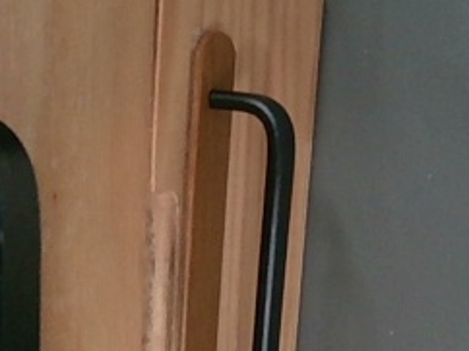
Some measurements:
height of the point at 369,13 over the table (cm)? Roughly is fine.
Its height is 0 cm.
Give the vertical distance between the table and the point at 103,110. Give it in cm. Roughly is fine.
It's 20 cm up.
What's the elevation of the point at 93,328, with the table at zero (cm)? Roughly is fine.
It's 21 cm up.
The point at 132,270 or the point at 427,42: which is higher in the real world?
It's the point at 132,270.
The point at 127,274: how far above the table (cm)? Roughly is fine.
Its height is 19 cm.
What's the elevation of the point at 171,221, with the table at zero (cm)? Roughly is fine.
Its height is 16 cm.
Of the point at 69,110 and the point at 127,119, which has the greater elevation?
The point at 69,110 is higher.
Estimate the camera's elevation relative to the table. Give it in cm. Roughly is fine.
The camera is at 39 cm.
